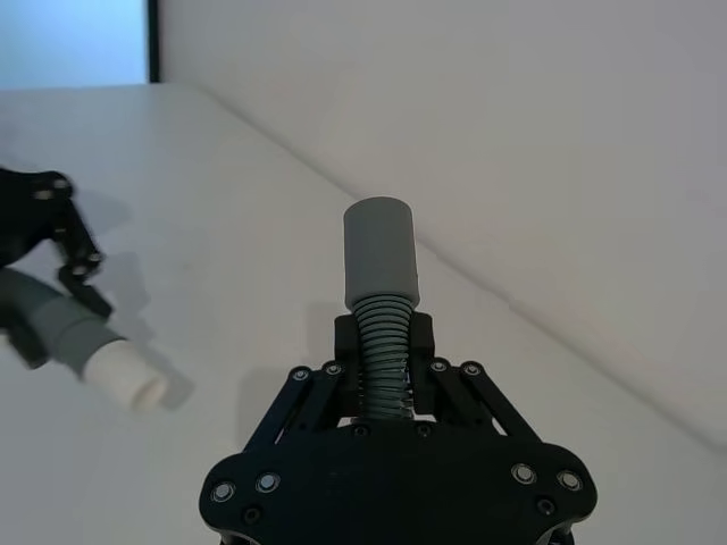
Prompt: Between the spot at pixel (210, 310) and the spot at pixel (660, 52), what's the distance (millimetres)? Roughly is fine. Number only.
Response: 437

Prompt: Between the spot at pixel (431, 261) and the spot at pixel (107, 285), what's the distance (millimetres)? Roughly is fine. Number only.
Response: 348

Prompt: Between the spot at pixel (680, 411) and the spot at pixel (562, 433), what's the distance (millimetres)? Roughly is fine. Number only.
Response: 159

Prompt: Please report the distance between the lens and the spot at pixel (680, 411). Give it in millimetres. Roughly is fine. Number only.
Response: 458

